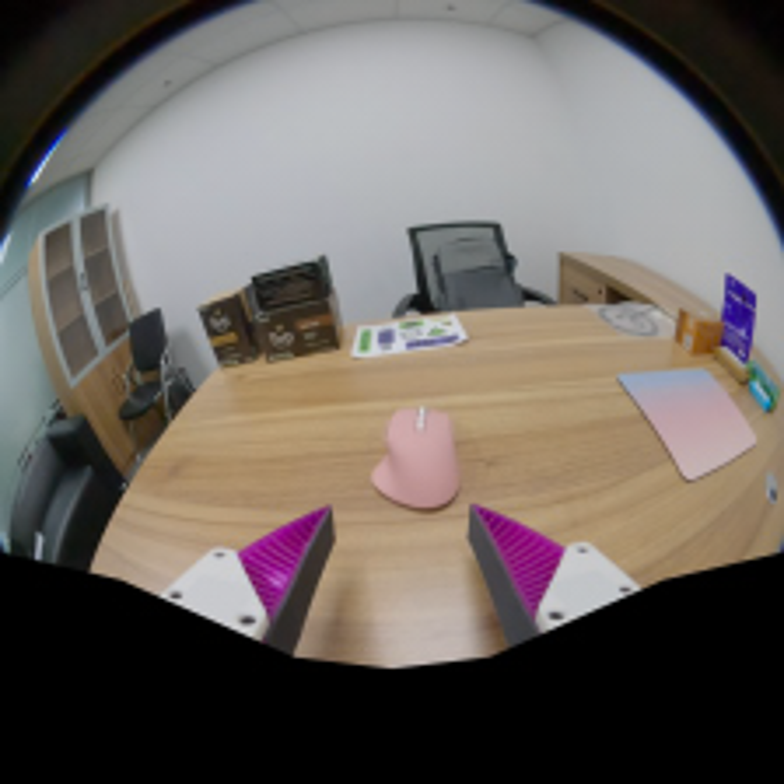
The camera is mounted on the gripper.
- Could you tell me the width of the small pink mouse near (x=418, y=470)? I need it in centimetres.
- The small pink mouse near (x=418, y=470) is roughly 6.2 centimetres across.
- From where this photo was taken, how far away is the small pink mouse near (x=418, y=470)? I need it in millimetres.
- Relative to the camera, the small pink mouse near (x=418, y=470) sits at a depth of 263 millimetres.
